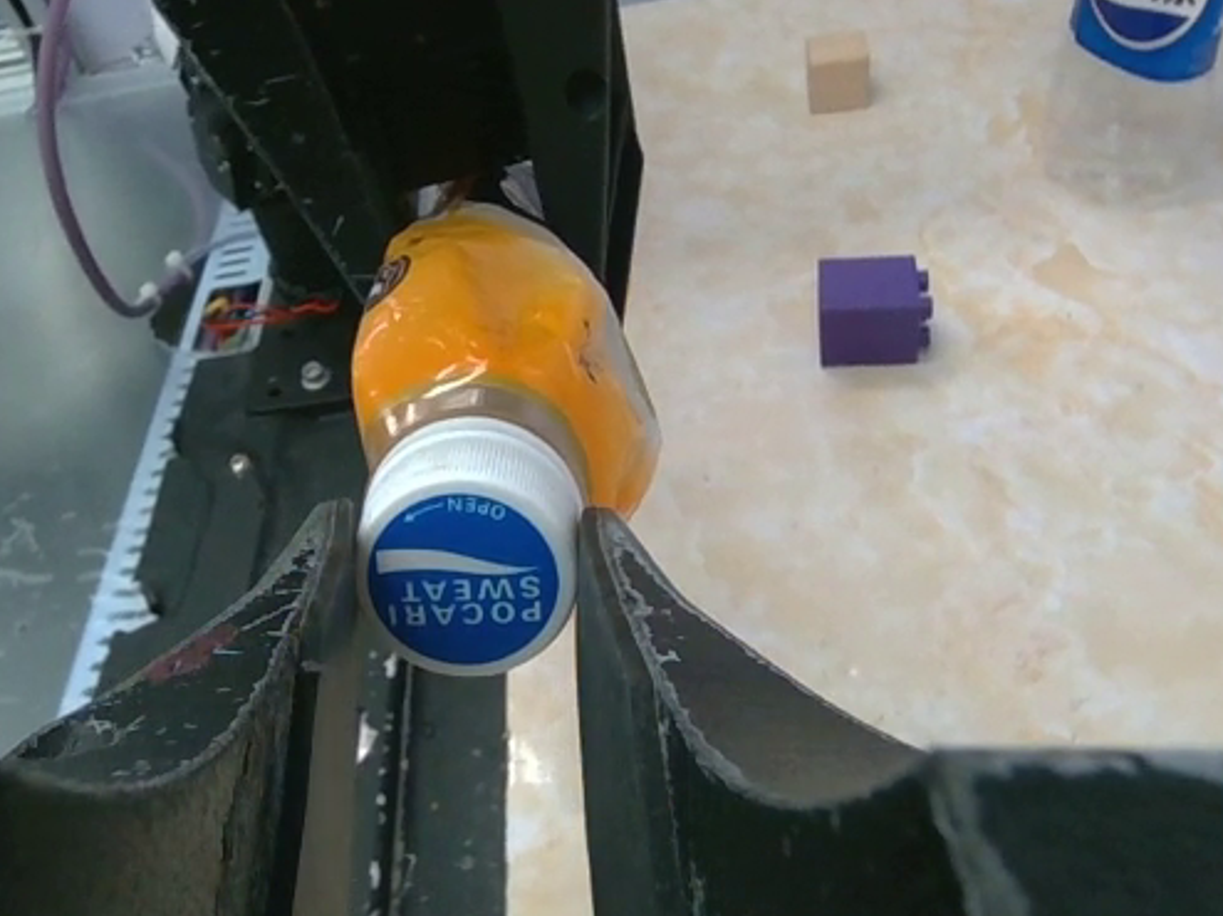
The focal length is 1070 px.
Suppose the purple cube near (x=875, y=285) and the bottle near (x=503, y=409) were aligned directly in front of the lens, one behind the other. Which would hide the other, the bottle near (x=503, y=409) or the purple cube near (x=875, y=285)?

the bottle

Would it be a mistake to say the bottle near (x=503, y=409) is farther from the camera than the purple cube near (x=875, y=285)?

yes

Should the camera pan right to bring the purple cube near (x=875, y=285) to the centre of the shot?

yes

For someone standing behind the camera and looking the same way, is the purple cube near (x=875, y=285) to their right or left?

right

